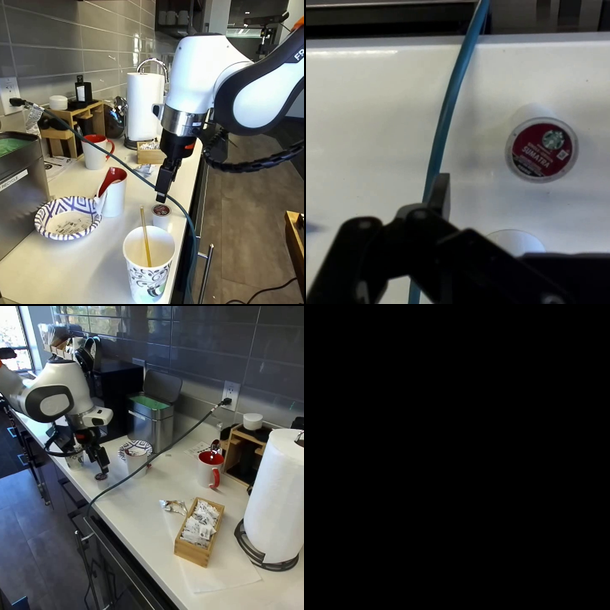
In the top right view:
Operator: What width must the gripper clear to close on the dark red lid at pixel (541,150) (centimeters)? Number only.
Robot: 4.6
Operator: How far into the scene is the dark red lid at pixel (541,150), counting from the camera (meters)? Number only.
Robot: 0.206
